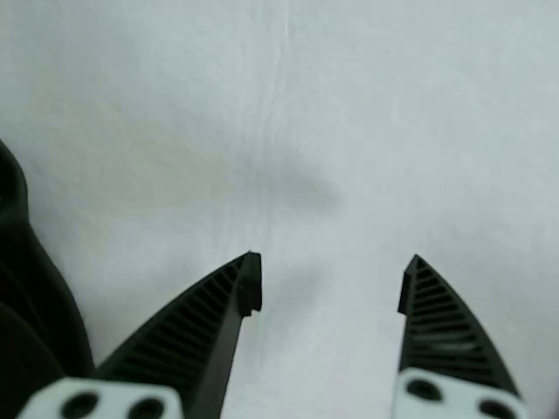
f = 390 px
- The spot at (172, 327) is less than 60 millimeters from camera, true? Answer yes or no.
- No.
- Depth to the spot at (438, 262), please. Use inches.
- 6.3 inches.
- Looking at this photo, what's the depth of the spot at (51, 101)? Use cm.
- 15.6 centimeters.
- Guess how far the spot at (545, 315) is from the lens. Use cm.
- 16.0 centimeters.
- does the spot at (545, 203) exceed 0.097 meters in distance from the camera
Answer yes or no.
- Yes.
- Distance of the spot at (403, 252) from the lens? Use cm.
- 15.9 centimeters.
